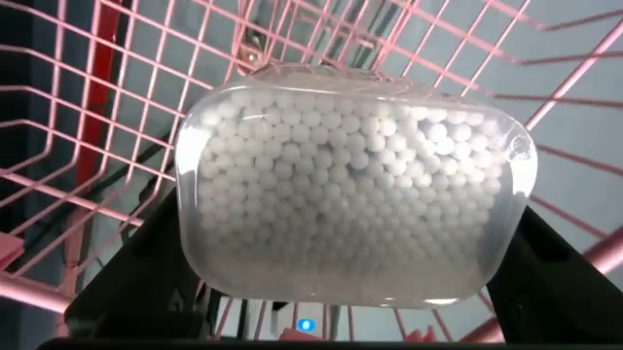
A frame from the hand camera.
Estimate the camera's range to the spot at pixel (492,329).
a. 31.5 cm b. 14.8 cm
b. 14.8 cm
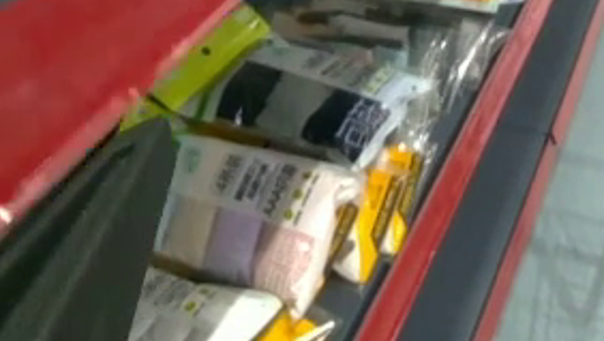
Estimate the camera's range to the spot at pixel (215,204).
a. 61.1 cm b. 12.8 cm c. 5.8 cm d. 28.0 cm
a. 61.1 cm
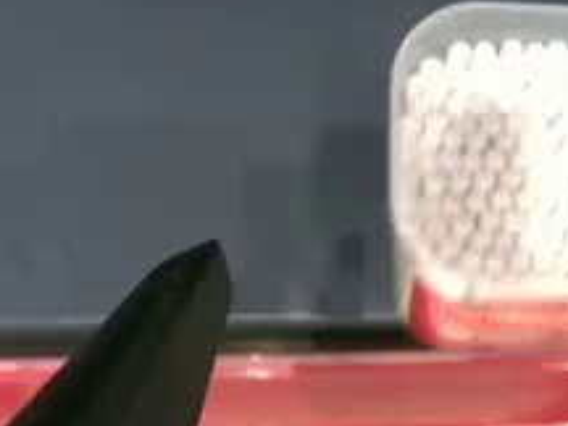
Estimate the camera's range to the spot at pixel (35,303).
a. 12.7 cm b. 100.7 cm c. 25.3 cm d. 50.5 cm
c. 25.3 cm
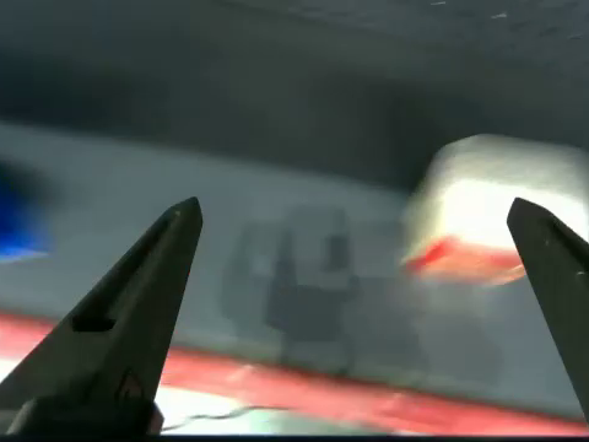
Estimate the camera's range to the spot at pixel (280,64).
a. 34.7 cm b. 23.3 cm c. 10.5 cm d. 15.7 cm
a. 34.7 cm
